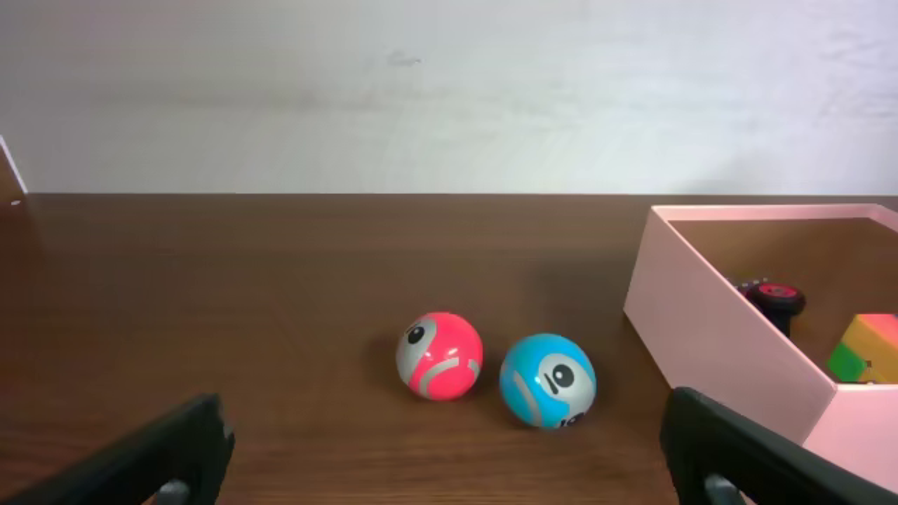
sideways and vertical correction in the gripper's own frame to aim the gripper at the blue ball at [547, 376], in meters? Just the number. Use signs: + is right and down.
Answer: (+0.057, +0.111)
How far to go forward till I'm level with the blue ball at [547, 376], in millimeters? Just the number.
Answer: 138
